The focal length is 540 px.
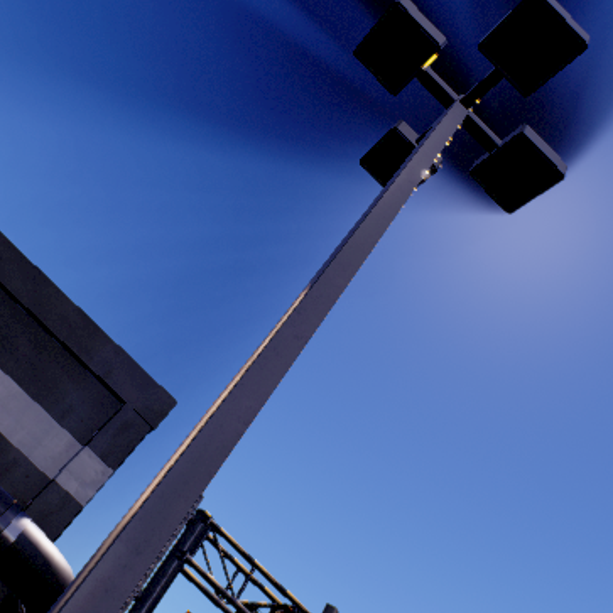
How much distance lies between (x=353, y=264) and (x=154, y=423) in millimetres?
11787

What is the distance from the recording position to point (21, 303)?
1328 centimetres

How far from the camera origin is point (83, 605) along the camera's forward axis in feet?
6.24

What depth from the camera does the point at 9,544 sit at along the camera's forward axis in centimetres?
1006

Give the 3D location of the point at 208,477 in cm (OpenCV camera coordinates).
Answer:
(-44, 74, 236)

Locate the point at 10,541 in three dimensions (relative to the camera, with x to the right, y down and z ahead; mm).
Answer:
(-5647, 4431, 10083)

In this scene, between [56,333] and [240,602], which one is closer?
[240,602]

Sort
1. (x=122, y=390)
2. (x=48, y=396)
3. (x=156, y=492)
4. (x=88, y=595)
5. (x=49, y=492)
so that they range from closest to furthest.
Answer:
(x=88, y=595) → (x=156, y=492) → (x=49, y=492) → (x=48, y=396) → (x=122, y=390)

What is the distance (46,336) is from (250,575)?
301 inches

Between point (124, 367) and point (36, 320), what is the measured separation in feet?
8.33

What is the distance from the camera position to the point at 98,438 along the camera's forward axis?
13.1 meters

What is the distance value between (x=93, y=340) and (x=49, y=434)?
258 cm

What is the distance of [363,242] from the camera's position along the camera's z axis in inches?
145

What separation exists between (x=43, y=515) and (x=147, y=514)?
1152cm

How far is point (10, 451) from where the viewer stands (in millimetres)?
12019

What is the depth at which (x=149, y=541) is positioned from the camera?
83.3 inches

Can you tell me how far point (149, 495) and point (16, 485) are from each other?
11.7m

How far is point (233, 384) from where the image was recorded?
2667mm

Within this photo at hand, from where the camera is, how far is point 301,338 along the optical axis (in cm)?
300

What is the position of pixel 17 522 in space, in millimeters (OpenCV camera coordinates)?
(-5653, 4179, 10320)

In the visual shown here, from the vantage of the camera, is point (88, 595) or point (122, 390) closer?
point (88, 595)

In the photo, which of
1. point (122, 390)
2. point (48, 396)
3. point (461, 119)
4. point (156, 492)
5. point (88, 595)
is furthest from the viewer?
point (122, 390)

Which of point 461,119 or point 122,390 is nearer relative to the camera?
point 461,119
